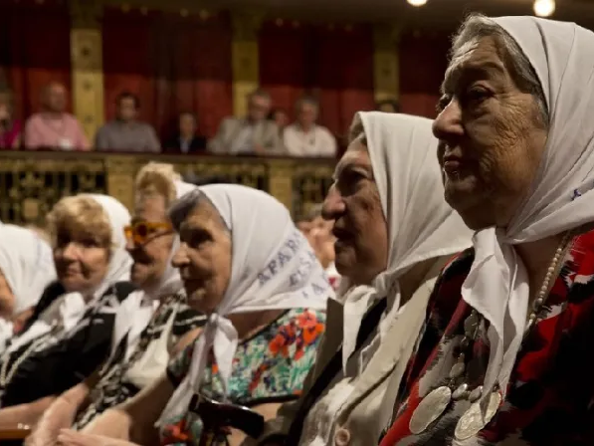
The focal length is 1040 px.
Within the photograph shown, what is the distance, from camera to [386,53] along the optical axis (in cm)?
1090

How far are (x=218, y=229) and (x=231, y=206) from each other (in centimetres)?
7

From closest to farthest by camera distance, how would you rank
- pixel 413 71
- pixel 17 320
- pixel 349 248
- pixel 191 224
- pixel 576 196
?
pixel 576 196
pixel 349 248
pixel 191 224
pixel 17 320
pixel 413 71

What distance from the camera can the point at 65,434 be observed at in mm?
2710

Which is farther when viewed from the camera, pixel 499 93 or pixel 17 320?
pixel 17 320

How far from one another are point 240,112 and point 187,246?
7.55 metres

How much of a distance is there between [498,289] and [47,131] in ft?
26.2

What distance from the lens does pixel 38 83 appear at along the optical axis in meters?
9.87

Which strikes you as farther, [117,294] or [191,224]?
[117,294]

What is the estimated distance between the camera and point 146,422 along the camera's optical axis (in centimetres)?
315

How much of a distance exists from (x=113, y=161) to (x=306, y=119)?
75.0 inches

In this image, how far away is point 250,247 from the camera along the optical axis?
287cm

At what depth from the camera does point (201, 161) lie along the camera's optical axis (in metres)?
8.72

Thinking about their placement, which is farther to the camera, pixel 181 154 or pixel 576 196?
pixel 181 154

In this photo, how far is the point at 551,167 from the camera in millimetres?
1432

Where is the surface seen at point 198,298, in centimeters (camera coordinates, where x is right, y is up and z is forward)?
(-27, -21, 287)

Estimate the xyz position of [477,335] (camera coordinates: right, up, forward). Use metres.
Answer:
(0.27, -0.17, 1.54)

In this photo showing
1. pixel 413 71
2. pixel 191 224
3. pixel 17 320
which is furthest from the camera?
pixel 413 71

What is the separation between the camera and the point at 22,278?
185 inches

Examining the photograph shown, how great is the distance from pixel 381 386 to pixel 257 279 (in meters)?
0.80

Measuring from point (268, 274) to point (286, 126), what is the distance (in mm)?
6988

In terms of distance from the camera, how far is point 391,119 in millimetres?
2333

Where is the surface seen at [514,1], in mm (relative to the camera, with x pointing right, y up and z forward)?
(1934, 1965, 9230)
